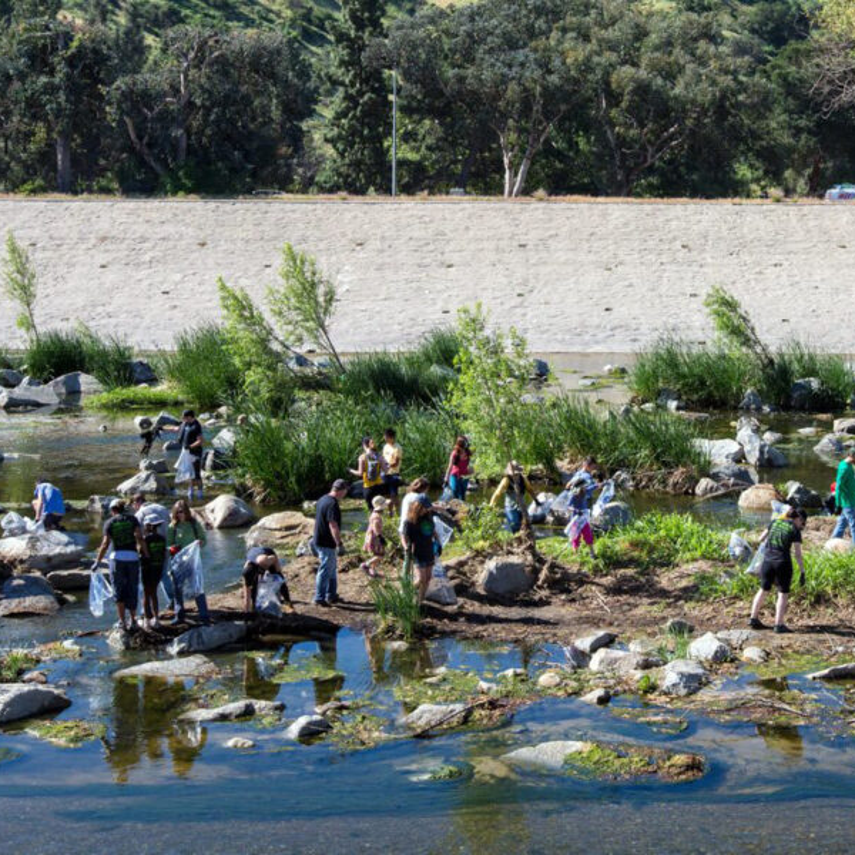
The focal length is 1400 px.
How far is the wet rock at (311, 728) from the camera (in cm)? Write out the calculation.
Edges: (284, 735), (329, 720)
Actual size ≈ 36.9 cm
Size in the image = √((329 − 284)² + (735 − 720)²) = 47 px
Distance = focal length × actual size / size in the image = 1400 × 36.9 / 47 = 1099.1 cm
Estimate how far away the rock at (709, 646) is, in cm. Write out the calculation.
Edges: (686, 649), (731, 649)
Actual size ≈ 40.7 cm
Size in the image = 731 − 686 = 45 px
Distance = focal length × actual size / size in the image = 1400 × 40.7 / 45 = 1266.2 cm
